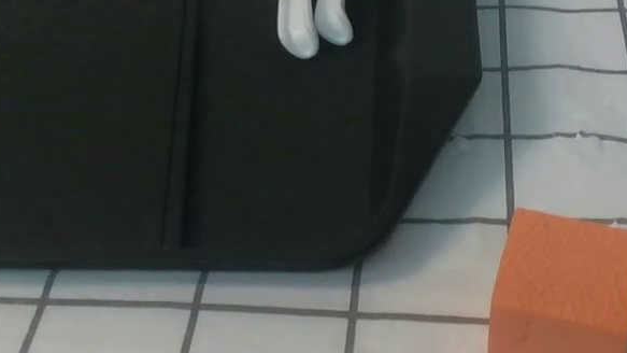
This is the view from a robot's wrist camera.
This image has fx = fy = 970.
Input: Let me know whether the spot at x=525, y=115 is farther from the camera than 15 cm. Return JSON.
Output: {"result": true}
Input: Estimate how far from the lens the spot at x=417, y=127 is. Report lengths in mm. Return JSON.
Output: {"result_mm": 313}
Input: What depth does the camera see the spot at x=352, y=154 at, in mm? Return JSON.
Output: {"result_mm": 333}
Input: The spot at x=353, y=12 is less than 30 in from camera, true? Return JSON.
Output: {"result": true}
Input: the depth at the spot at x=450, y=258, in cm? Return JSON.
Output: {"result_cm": 29.9}
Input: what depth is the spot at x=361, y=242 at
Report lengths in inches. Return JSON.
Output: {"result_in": 11.6}
